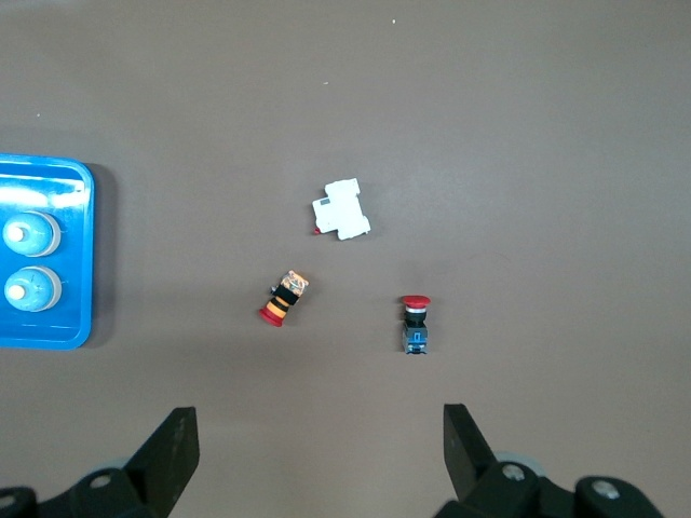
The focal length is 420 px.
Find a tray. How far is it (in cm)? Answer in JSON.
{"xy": [84, 259], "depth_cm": 56.4}
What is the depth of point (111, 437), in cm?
61.7
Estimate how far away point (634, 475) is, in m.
0.635
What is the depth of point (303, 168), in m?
0.591
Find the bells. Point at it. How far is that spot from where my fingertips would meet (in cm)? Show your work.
Where the fingertips would meet: at (320, 412), depth ≈ 16.4 cm
Bells: at (27, 233), depth ≈ 55.2 cm
Forward = object depth − fingertip depth = 55.2 − 16.4 = 38.8 cm
Right of the fingertips ≈ -41.7 cm
Down from the fingertips ≈ -9.6 cm
Straight-line distance = √(forward² + right² + down²) = √(38.8² + (-41.7)² + (-9.6)²) = 57.8 cm
